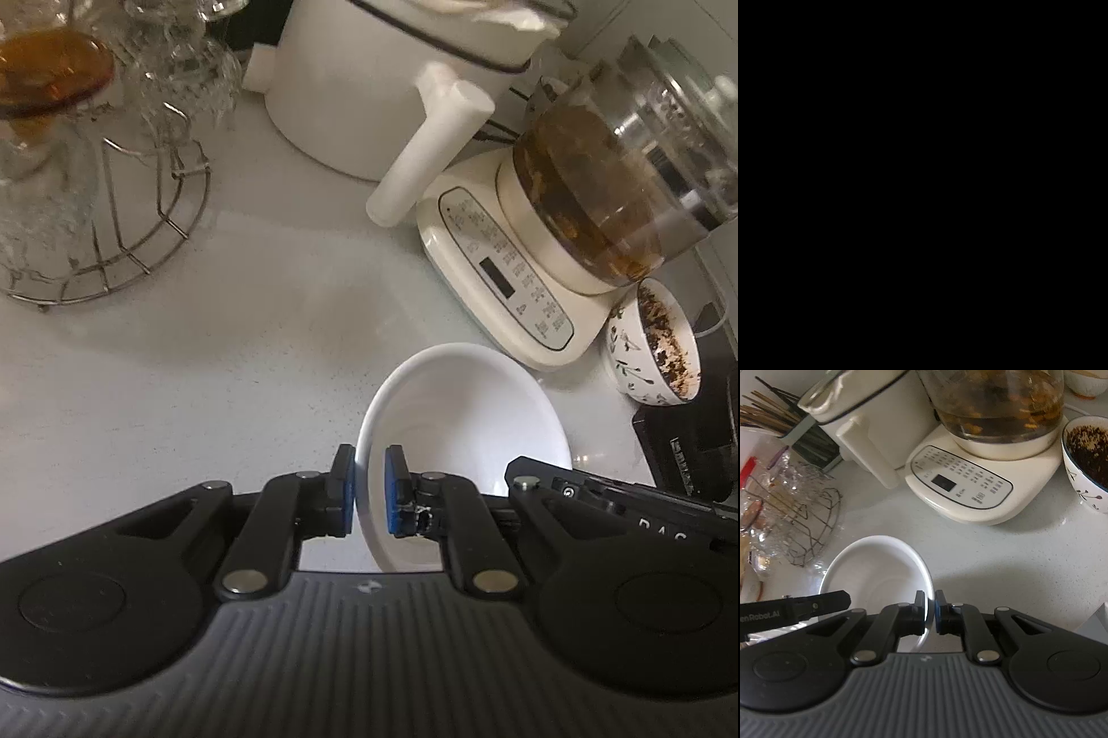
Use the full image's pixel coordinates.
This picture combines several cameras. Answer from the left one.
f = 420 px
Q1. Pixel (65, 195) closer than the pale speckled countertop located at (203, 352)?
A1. yep

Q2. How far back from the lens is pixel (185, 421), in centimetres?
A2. 20 cm or so.

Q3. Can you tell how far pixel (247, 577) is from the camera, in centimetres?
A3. I'd say 6 cm.

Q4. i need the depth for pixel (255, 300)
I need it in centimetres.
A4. Its depth is about 24 cm.

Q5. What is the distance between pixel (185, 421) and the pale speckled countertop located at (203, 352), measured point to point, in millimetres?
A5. 38 mm

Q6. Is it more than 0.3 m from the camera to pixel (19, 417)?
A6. nope

